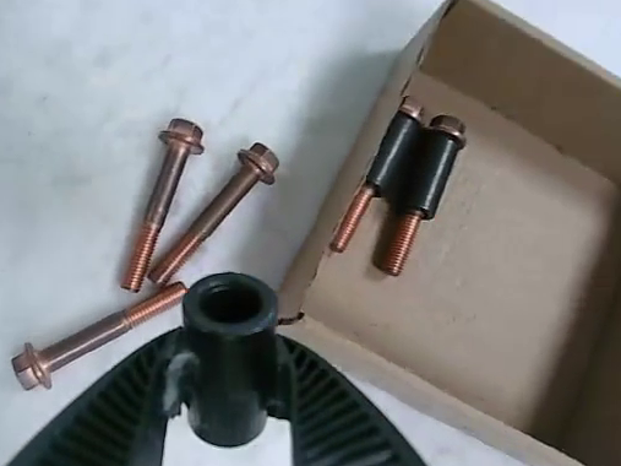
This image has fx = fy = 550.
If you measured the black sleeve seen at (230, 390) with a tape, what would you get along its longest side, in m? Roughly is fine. Looks like 0.04 m.
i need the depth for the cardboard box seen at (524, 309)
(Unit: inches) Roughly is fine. About 10 in.
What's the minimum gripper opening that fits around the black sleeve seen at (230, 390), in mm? Close to 23 mm.
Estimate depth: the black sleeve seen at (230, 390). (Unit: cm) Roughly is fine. The depth is 12 cm.
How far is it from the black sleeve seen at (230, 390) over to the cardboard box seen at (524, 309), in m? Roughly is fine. 0.20 m or so.
